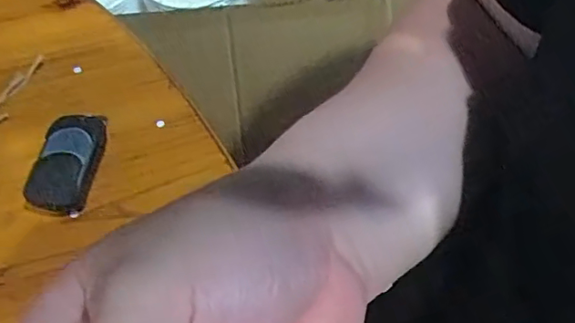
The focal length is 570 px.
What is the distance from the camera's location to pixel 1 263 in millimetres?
318

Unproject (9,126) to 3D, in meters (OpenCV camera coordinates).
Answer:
(-0.180, -0.023, 0.369)

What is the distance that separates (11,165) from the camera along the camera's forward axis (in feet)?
1.16

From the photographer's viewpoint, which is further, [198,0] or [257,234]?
[198,0]

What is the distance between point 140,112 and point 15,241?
109 millimetres

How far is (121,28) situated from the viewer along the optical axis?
0.42 metres

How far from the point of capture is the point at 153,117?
1.214 feet

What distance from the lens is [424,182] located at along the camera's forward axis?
238mm

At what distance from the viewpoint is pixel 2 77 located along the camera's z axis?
382mm

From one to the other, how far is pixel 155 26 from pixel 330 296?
40.2 centimetres

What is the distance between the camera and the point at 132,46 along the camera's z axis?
1.329ft

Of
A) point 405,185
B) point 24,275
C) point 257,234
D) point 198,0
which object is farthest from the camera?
point 198,0

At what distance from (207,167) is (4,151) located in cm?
13.0

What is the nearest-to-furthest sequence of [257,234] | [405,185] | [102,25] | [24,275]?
[257,234] < [405,185] < [24,275] < [102,25]

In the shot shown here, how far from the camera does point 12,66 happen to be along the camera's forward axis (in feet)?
1.27

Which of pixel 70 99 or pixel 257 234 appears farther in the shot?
pixel 70 99

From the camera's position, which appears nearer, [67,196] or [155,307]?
[155,307]

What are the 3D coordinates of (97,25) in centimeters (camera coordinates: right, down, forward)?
(-13.8, -9.9, 41.2)

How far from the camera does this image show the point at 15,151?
0.36 meters

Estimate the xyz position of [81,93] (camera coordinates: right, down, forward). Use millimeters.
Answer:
(-138, -46, 383)

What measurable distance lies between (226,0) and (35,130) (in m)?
0.57

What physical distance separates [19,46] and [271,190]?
0.946 feet
